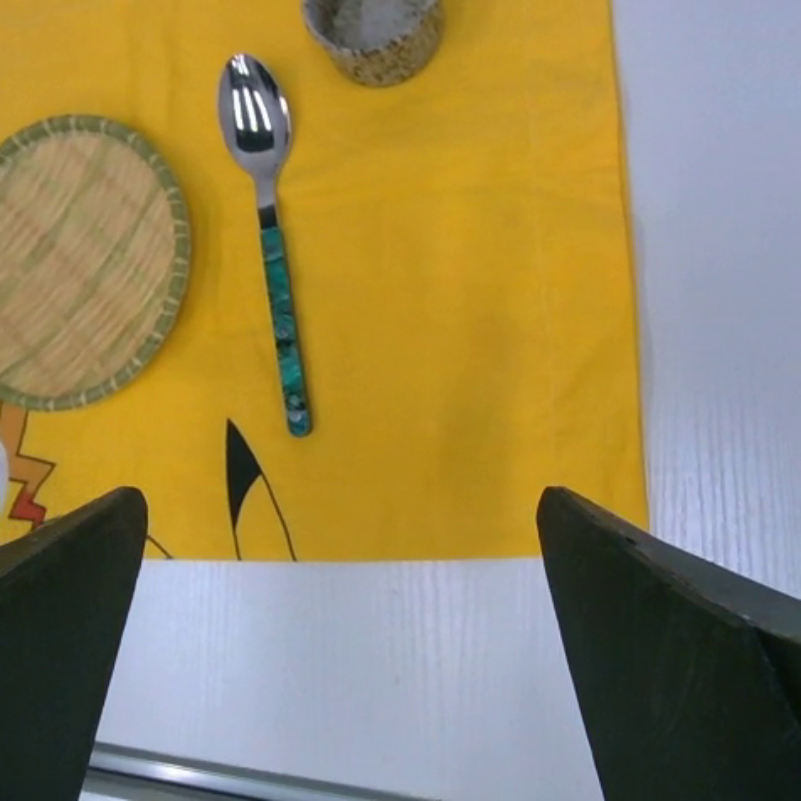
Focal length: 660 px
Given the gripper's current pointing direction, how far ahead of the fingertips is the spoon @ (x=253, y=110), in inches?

10.9 inches

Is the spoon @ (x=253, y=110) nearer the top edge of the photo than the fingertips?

yes

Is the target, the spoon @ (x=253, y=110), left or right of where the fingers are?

left

